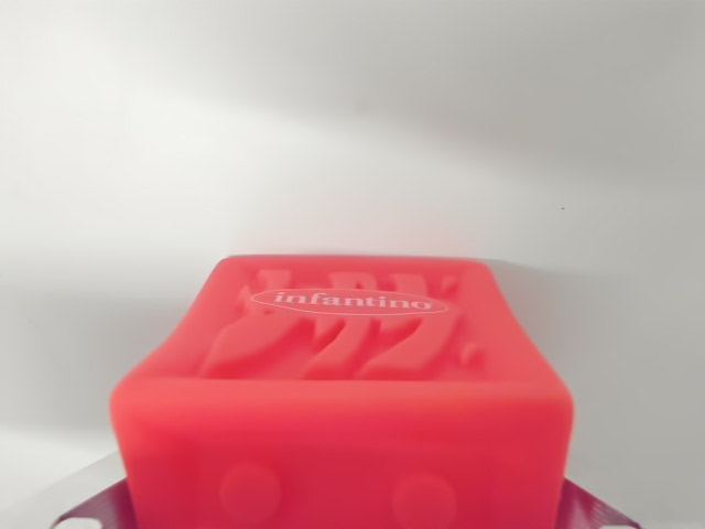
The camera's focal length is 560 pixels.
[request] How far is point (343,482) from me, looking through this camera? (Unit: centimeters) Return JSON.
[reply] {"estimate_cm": 7.1}
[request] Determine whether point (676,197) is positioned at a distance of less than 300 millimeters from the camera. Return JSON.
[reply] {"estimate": true}
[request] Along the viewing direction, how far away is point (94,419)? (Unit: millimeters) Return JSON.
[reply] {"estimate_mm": 124}
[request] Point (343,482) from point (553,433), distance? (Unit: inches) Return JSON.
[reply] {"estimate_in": 1.1}
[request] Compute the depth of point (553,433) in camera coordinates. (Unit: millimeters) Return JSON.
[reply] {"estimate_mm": 70}
